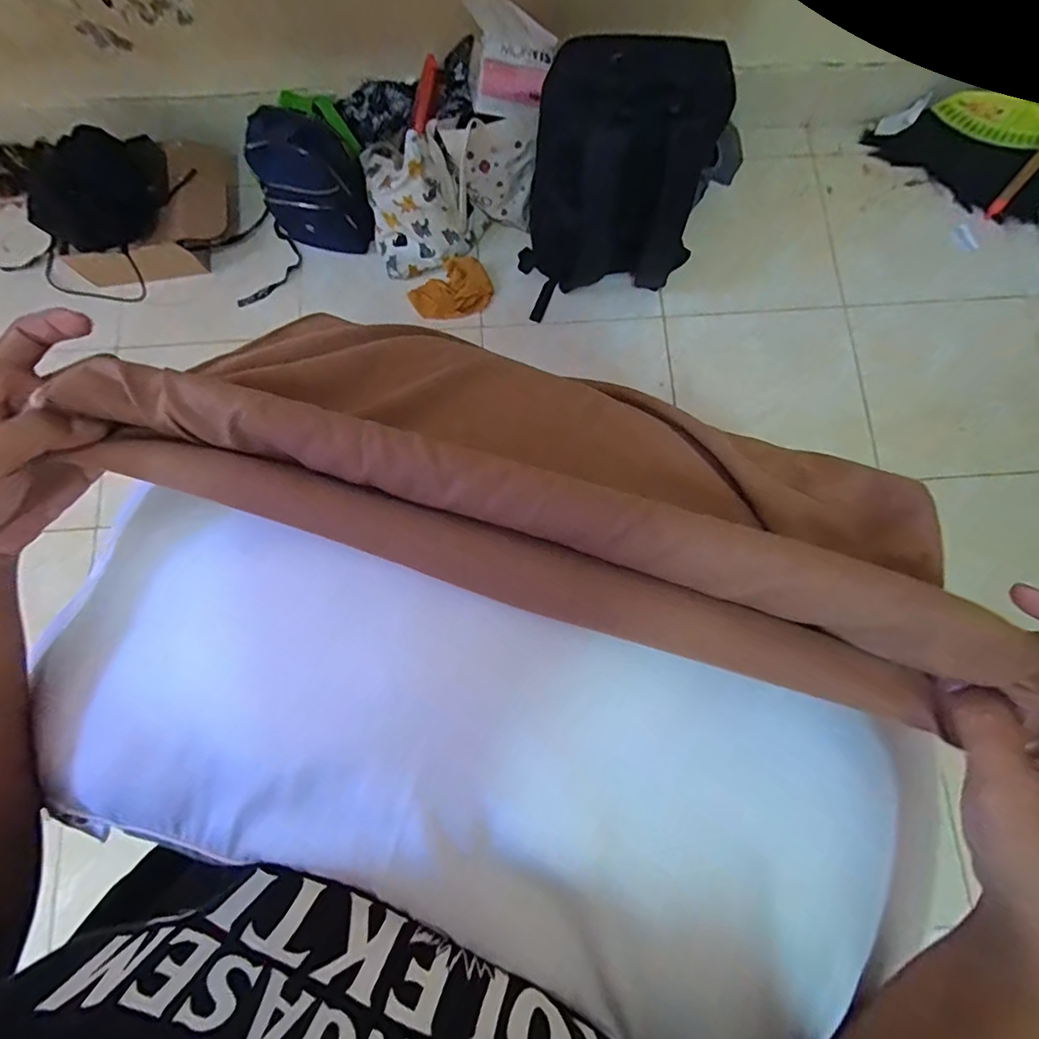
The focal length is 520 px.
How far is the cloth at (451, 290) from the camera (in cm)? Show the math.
Opposite edges: (419, 315), (482, 264)
Real size ≈ 17.3 cm
Apparent size = √((482 − 419)² + (315 − 264)²) = 81 px
Distance from the camera = focal length × real size / apparent size = 520 × 17.3 / 81 = 111.1 cm
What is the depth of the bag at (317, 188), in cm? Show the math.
Opposite edges: (277, 105), (344, 253)
Real size ≈ 31.6 cm
Apparent size = √((344 − 277)² + (253 − 105)²) = 162 px
Distance from the camera = focal length × real size / apparent size = 520 × 31.6 / 162 = 101.4 cm
